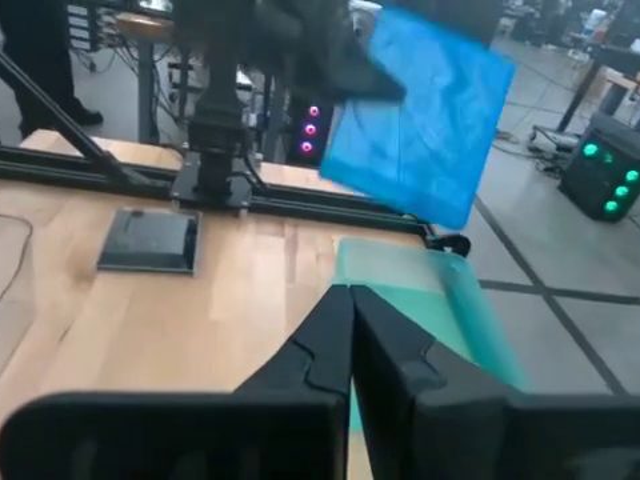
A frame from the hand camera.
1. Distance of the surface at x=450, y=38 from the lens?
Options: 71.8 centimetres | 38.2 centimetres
38.2 centimetres
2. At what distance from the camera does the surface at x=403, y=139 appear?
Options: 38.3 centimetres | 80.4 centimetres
38.3 centimetres
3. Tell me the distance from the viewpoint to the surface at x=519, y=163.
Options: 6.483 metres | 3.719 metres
3.719 metres
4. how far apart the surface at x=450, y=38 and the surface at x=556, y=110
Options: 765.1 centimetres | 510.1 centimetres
510.1 centimetres
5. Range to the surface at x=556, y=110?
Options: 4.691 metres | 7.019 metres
4.691 metres
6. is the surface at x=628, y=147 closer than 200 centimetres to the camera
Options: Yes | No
No
